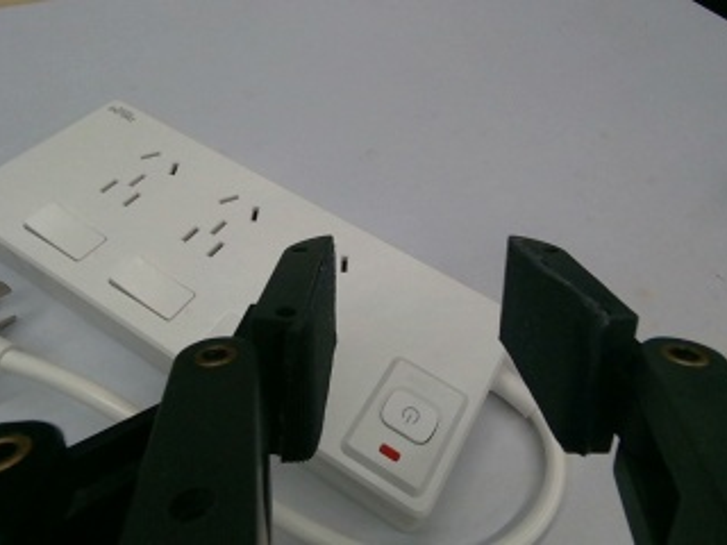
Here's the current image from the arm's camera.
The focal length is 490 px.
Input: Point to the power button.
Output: (x=407, y=416)
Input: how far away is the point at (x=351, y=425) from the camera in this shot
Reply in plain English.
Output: 0.158 meters or so.
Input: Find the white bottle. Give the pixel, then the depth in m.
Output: No white bottle in view, so I can't say.
